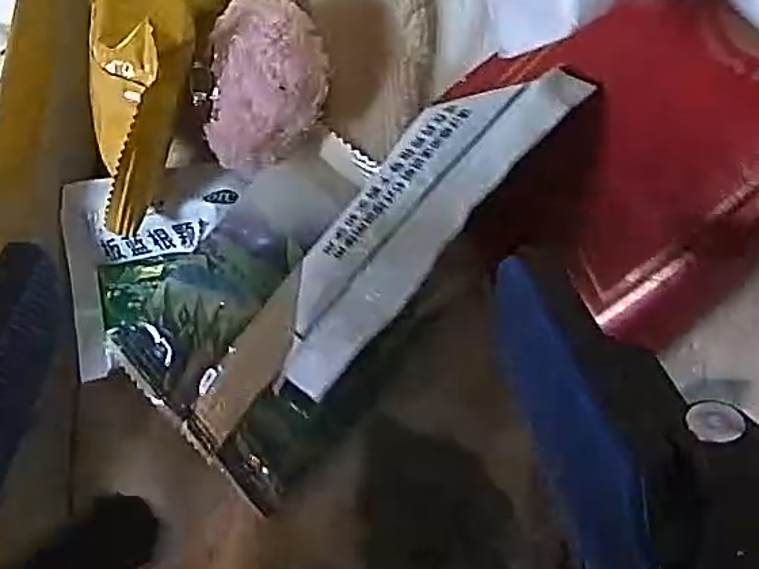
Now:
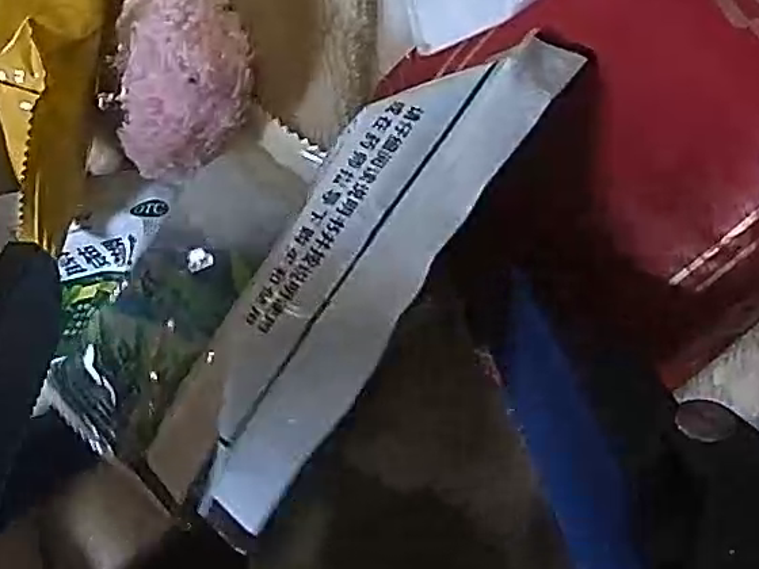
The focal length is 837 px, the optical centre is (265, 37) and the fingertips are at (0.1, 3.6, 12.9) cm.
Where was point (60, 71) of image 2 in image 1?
[164, 69]
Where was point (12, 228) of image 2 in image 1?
[95, 209]
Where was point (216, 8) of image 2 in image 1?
[305, 31]
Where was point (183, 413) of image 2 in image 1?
[230, 370]
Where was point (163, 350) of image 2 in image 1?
[219, 315]
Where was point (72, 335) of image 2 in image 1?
[134, 307]
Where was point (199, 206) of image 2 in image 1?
[266, 196]
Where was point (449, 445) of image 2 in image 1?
[471, 398]
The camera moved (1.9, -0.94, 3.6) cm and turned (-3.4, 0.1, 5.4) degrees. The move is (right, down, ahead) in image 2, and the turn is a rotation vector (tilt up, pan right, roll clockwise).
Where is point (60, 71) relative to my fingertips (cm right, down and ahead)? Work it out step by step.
Match in image 1: (164, 69)
Lens distortion: small
Without the rotation = (164, 69) rotated by (3.4, -0.1, -5.4) degrees = (164, 29)
Parallax in x = 164 - 60 = 104 px
Pixels from centre = 164 - 265 = -101 px
Depth = (focal length * move right - pixels from centre * move ahead) / parallax = (837 * 1.9 - (-101) * 3.6) / 104 = (1590.3 - (-363.6)) / 104 = 1953.9 / 104 = 18.8 cm
Right of the camera = (x - centre x) * depth / focal length = (60 - 265) * 18.8 / 837 = -4.6 cm
Down from the camera = (y - centre y) * depth / focal length = (71 - 37) * 18.8 / 837 = 0.8 cm
From the fingertips = (right, down, depth) - fingertips = (-4.6, 0.8, 18.8) - (0.1, 3.6, 12.9) = (-4.7, -2.8, 5.9) cm
Between the fingers? no
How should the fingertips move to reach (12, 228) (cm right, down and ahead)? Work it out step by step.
Match in image 1: (95, 209)
Lens distortion: too large to triangulate
Depth: about 22.8 cm
Right of the camera: about -7.3 cm
Down from the camera: about 5.5 cm
From the fingertips = (right, down, depth) - fingertips = (-7.3, 5.5, 22.8) - (0.1, 3.6, 12.9) = (-7.4, 1.9, 9.9) cm
Between the fingers? no
